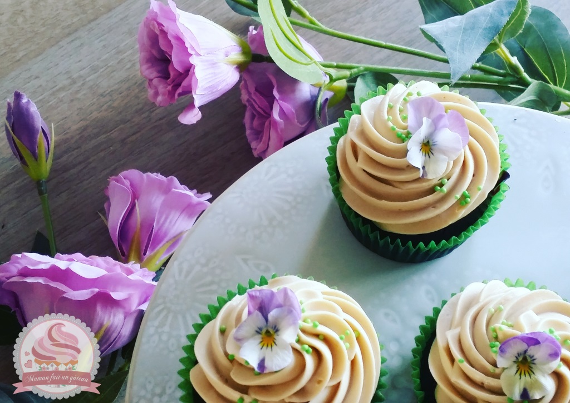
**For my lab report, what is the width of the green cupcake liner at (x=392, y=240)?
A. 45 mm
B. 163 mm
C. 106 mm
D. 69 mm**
D

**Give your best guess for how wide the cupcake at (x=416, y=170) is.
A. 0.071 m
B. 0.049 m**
A

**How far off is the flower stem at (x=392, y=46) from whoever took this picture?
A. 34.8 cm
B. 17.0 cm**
A

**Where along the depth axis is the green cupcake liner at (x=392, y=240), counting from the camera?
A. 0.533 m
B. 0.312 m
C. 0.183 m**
B

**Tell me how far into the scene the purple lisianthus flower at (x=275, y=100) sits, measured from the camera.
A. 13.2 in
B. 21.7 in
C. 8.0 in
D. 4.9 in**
A

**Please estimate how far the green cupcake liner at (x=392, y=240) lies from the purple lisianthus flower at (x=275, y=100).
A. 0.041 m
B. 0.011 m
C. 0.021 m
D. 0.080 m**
D

